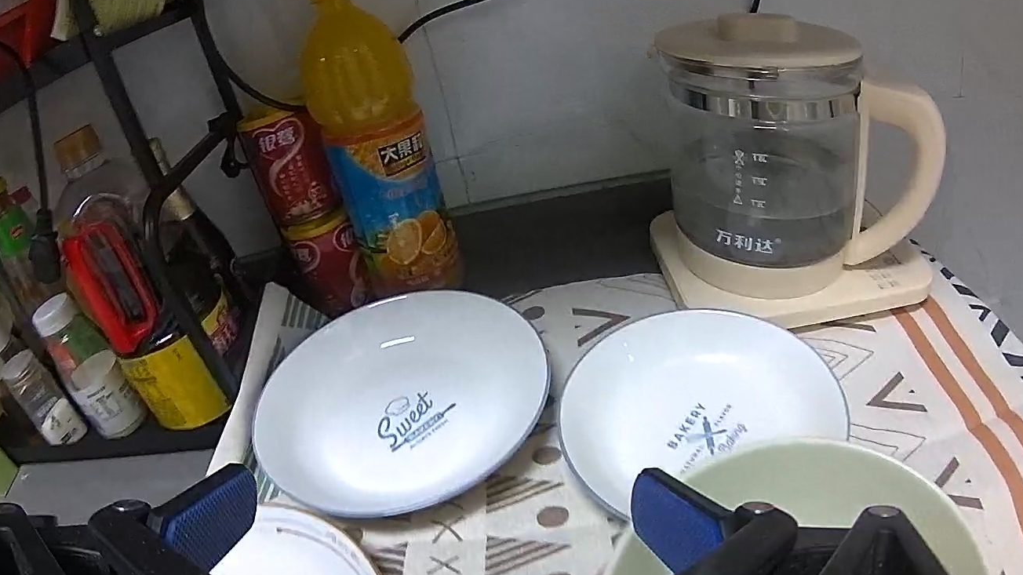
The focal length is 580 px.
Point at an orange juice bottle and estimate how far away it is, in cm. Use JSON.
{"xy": [357, 72], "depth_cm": 39.4}
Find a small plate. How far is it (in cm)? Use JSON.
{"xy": [671, 391], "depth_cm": 36.5}
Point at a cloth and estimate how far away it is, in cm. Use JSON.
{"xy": [941, 387], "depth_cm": 29.8}
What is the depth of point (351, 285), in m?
0.53
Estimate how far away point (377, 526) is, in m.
0.35
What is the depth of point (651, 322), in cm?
38.6
